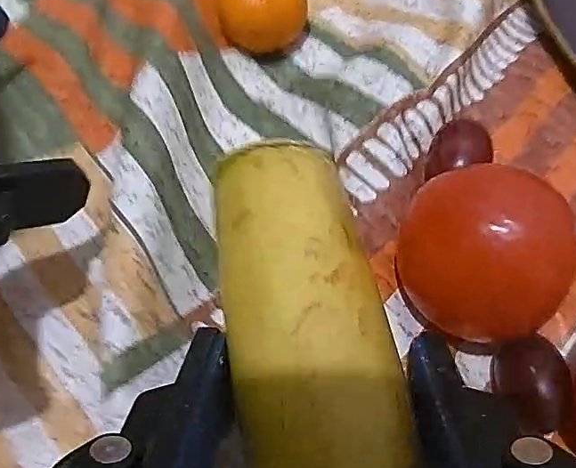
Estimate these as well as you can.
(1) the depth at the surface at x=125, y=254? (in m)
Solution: 0.135 m
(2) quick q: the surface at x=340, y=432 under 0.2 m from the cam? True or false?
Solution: true
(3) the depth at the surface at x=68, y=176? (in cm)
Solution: 12.6 cm
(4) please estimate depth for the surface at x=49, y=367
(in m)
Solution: 0.136 m
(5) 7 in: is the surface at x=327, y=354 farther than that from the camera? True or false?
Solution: false
